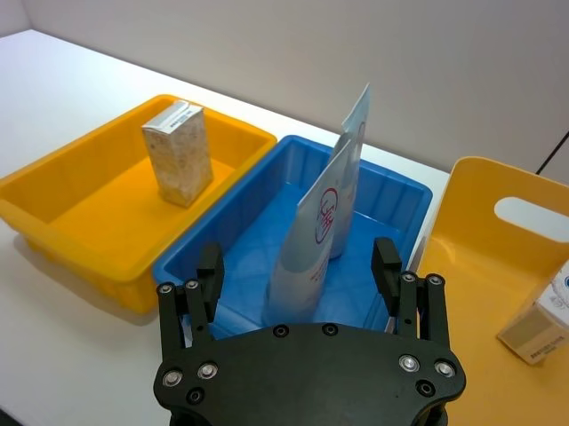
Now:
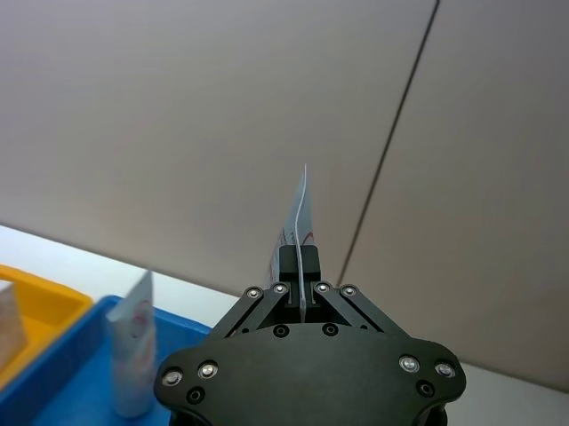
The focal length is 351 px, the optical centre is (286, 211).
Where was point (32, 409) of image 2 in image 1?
[233, 234]
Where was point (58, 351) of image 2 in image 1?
[253, 181]
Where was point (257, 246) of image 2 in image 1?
[454, 92]
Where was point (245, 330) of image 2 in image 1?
on the gripper
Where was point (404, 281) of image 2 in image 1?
out of view
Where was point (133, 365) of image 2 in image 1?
[348, 195]
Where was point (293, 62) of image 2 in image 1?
out of view
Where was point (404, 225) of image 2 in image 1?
out of view
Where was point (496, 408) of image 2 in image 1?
out of view
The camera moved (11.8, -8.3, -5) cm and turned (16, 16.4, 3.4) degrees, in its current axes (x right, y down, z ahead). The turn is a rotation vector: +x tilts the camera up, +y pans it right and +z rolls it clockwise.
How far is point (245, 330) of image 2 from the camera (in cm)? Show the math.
Same point in image 1: it moves with the camera, so can't triangulate
Estimated depth: about 13.4 cm
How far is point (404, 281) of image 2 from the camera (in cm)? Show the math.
Same point in image 1: out of view, so can't triangulate
Estimated depth: about 54.9 cm
